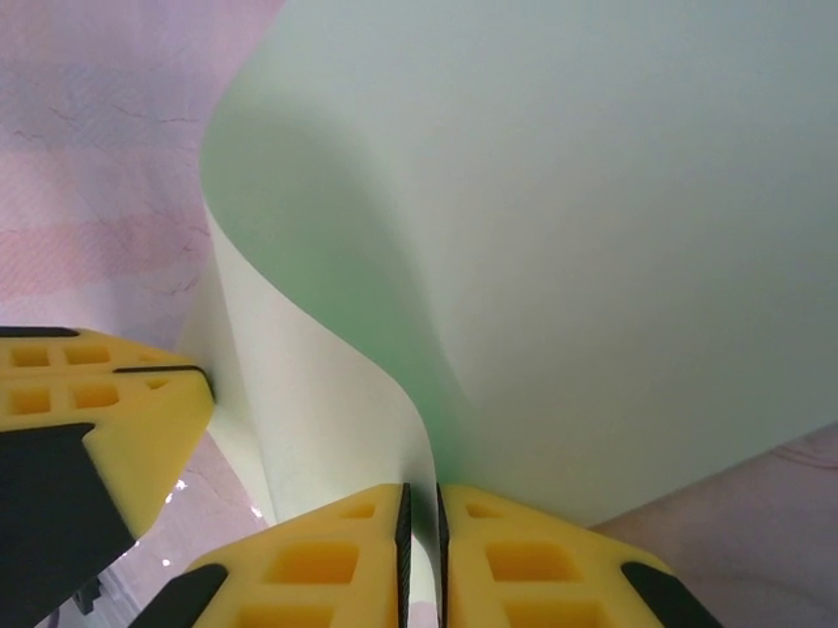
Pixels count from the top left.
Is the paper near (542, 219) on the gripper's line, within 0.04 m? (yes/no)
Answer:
No
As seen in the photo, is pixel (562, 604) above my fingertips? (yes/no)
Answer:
No
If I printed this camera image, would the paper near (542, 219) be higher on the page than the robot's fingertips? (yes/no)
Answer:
Yes
